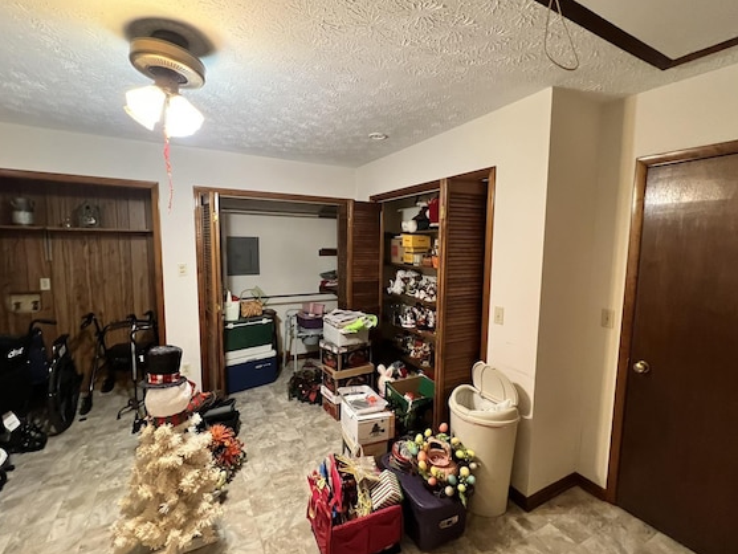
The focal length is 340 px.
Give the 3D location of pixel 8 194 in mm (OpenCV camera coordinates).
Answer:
(-3263, -748, 3086)

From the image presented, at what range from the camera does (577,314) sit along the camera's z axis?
6.85 ft

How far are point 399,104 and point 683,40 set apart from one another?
130 centimetres

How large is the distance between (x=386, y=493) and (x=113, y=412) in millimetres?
2808

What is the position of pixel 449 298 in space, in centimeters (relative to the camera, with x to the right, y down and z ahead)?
(56, 15, 234)

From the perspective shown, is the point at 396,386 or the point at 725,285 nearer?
the point at 725,285

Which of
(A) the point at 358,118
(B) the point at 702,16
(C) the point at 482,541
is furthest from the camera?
(A) the point at 358,118

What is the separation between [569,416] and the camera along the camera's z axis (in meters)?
2.14

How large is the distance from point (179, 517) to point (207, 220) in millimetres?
2389

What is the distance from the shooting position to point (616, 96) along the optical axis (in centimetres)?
195

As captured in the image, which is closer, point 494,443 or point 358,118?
point 494,443

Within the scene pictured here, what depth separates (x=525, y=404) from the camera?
199cm

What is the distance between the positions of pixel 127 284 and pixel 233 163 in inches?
69.1

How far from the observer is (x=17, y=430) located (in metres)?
2.47

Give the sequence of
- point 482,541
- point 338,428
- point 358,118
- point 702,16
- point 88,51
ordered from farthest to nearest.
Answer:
point 338,428, point 358,118, point 482,541, point 88,51, point 702,16

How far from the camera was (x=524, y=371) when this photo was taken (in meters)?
2.00

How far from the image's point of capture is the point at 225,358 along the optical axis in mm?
3465

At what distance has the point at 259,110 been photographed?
219 centimetres

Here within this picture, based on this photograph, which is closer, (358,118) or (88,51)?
(88,51)

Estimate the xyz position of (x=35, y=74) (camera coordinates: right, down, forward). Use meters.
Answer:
(-1.70, -1.02, 1.74)

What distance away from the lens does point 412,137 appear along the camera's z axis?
108 inches

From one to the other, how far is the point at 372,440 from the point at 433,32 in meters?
2.28

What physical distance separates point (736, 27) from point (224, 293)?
13.9 feet
